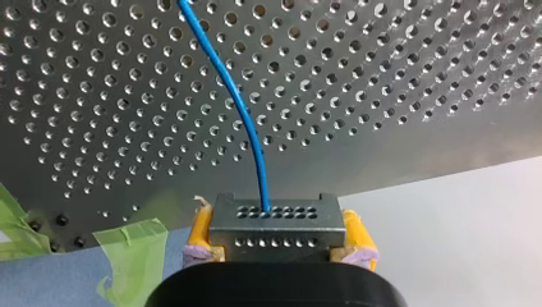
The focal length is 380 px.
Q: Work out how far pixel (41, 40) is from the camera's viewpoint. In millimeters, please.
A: Around 267 mm.
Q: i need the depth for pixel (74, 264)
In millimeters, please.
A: Estimated at 512 mm.
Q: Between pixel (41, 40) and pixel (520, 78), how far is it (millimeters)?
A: Somewhere around 349 mm.
